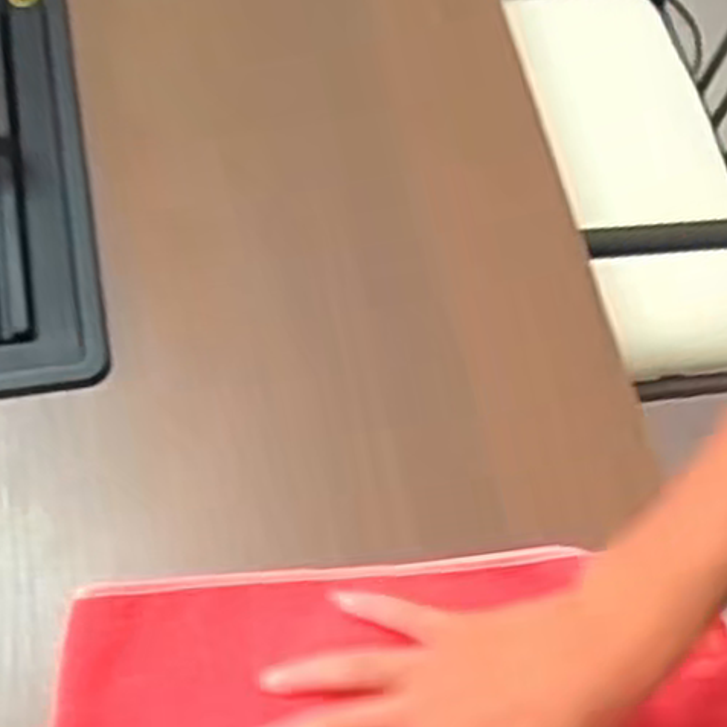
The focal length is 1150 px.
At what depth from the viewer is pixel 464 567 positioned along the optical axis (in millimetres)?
577

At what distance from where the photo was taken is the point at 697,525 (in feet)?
1.418

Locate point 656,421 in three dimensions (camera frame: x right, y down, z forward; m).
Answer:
(0.262, 0.054, 1.047)

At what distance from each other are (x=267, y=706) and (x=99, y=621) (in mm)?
92

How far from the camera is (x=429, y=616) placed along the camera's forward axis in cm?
52.3

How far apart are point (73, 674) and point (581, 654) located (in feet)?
0.789

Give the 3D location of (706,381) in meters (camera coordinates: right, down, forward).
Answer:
(0.302, 0.018, 1.037)

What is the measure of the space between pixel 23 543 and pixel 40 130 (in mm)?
303

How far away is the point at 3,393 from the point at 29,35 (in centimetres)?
30.0

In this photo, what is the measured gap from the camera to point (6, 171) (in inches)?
28.03

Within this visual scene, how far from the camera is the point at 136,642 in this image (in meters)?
0.539

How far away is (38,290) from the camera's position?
2.198 ft

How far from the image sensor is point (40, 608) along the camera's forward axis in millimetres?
568

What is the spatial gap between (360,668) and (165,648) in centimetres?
9.7

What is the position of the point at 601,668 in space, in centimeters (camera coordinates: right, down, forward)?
(9.3, 11.9, 44.3)

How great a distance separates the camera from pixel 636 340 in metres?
1.012

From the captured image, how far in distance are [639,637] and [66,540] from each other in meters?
0.300

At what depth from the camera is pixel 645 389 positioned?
41.04 inches
